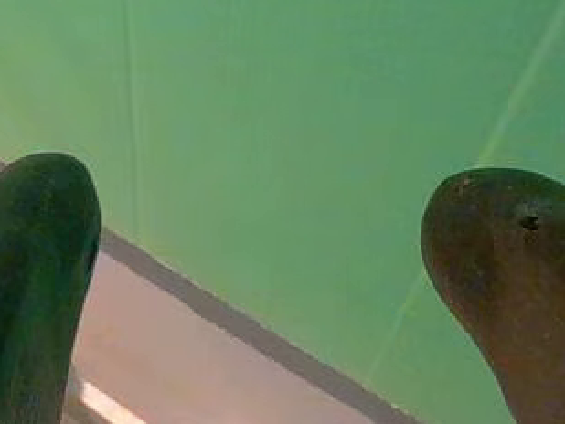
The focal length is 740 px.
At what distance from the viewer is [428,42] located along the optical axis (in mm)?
182

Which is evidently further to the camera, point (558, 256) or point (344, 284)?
point (344, 284)

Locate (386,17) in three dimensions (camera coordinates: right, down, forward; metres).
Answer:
(0.025, -0.049, 0.183)

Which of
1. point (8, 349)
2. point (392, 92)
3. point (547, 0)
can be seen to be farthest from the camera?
point (392, 92)

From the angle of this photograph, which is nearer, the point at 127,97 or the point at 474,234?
the point at 474,234

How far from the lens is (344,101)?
0.21 metres

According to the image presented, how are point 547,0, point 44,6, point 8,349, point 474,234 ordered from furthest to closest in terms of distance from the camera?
point 44,6, point 547,0, point 474,234, point 8,349

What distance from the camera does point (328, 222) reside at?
0.823 feet

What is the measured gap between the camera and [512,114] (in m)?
0.18

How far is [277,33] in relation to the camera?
0.21 meters

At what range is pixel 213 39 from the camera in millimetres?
222

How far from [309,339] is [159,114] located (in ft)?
0.39

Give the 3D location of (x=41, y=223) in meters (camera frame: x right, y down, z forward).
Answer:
(-0.026, 0.001, 0.077)

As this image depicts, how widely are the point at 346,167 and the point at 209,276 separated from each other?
0.12 m

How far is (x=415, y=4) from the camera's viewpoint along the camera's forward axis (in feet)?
0.58

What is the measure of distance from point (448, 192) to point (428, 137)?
104 mm

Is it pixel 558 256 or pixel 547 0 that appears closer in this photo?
pixel 558 256

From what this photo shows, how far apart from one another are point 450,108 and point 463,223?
10.2 cm

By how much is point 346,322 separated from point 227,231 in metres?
0.06

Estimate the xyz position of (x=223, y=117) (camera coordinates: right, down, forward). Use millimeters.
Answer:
(-21, -32, 245)

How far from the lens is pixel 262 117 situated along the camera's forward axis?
0.23m

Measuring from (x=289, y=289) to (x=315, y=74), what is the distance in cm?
11.4

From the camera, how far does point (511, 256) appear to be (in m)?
0.09
